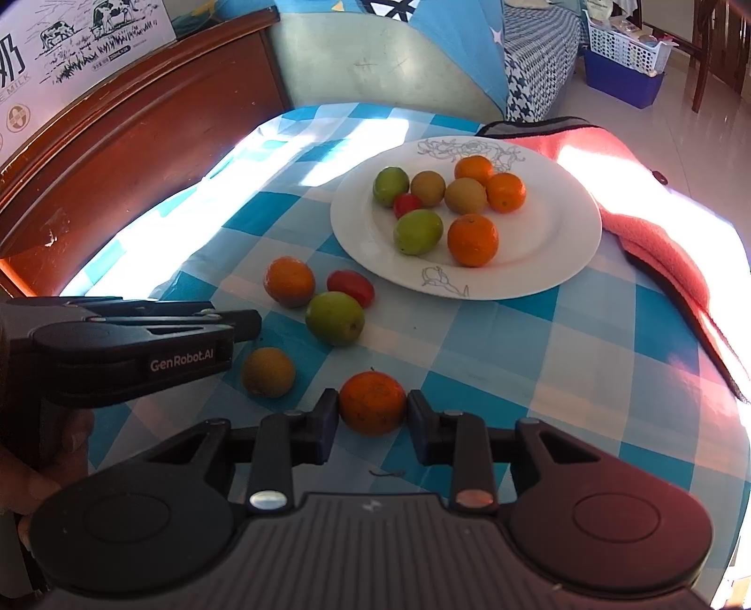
Which side of the image centre is crowded by the pink-red towel at (657, 225), right or left?
Right
A caption banner slides in from one edge of the photo. From which edge, top or bottom, must it come to cover the red tomato at (350, 287) before the small orange at (372, 404)?
Top
If this picture were projected onto a translucent screen, which side would the pink-red towel at (657, 225) be on for someone watching from behind it: left or right?
Left
